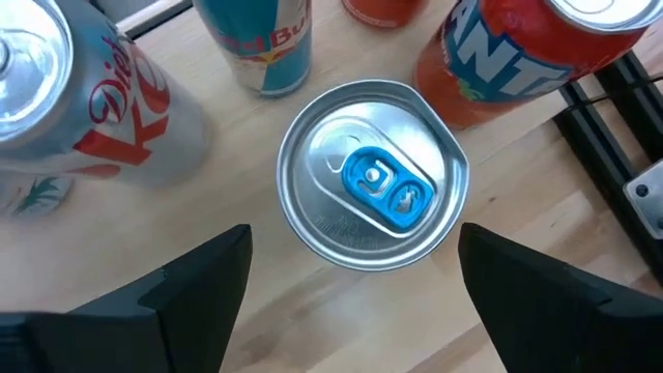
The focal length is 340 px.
Which direction, right or left, would a robot push the Fanta near [518, 52] to get it to the Red Bull near [260, 42]? Answer: left
which way do i move the gripper sideways to line up with the Diet Coke near [62, 104]? Answer: left
Is 40 mm forward too short, in the sense that the gripper's fingertips would stop short of the Red Bull near [260, 42]? (Y/N) Answer: Y
